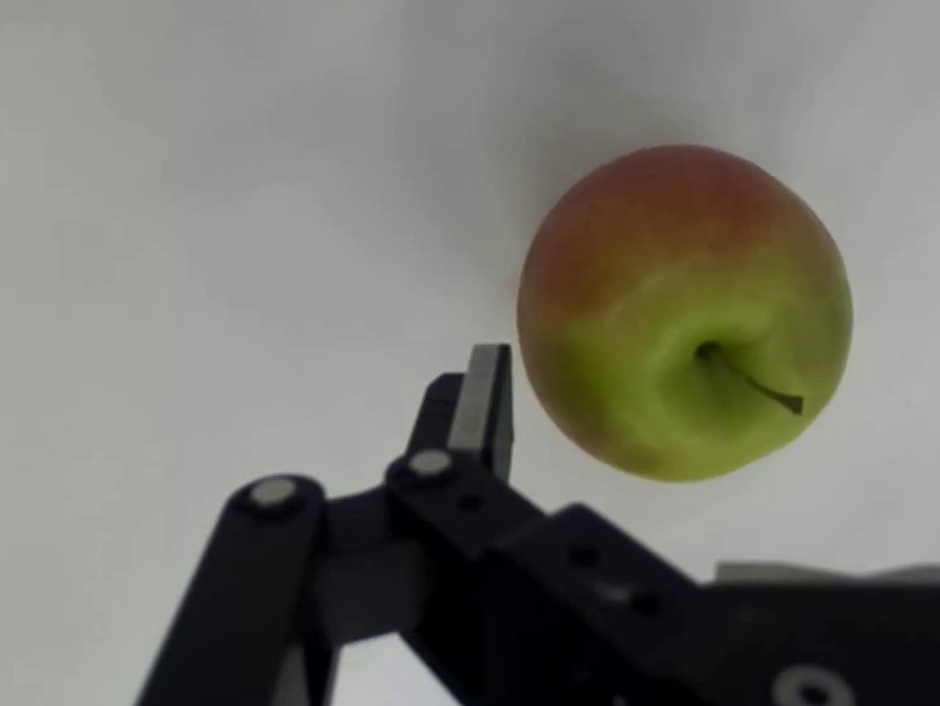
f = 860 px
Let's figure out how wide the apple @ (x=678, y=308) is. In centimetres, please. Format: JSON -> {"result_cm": 6.3}
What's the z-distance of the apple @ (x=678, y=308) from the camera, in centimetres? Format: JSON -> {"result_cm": 14.7}
